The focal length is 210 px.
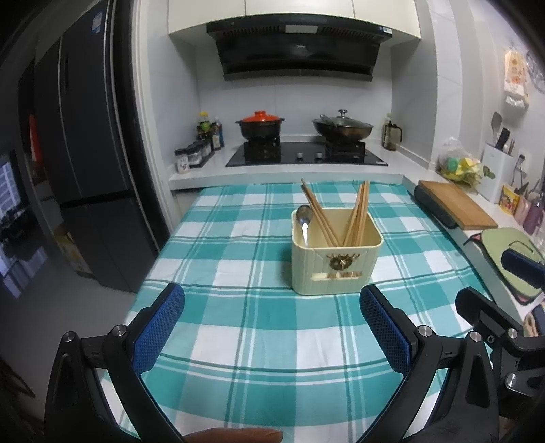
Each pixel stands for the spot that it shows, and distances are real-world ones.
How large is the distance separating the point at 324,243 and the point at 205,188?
583 millimetres

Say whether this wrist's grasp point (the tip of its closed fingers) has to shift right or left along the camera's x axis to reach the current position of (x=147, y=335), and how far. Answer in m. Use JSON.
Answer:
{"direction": "left", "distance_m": 0.051}

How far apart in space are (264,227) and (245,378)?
407 millimetres

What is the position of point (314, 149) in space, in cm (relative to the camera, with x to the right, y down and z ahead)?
(23.9, -41.7, 107.6)

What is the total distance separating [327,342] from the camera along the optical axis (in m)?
0.305

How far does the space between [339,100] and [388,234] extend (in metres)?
0.999

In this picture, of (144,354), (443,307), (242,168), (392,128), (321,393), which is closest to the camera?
(144,354)

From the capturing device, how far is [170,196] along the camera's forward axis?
853 millimetres

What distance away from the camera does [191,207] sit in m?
0.724

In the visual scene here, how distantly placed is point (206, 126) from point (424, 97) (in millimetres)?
1229

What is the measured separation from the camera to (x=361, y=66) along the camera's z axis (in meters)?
0.873

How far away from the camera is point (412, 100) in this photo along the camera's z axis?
0.825 m

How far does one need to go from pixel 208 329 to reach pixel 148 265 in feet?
3.040

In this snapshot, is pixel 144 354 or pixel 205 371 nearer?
pixel 144 354

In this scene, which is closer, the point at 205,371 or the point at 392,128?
the point at 205,371

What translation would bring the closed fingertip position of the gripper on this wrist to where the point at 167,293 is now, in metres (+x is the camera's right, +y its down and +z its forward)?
(-0.052, 0.000, -0.037)

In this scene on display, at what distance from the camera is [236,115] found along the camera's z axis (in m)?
1.191

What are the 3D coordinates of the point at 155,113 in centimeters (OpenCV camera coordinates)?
(-46.9, -45.8, 67.8)

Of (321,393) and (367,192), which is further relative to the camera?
(367,192)

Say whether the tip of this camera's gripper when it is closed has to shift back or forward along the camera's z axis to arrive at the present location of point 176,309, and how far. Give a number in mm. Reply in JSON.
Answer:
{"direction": "back", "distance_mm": 32}

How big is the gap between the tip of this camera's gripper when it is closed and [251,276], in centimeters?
32.6

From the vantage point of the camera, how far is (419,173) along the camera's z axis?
2.562 feet

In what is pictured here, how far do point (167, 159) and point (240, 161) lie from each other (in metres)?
0.339

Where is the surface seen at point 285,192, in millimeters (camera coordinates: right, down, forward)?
(57, -125, 775)

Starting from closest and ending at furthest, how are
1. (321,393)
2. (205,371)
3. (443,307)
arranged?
(321,393) → (205,371) → (443,307)

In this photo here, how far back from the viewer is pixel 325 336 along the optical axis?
1.035ft

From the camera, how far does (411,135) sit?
36.47 inches
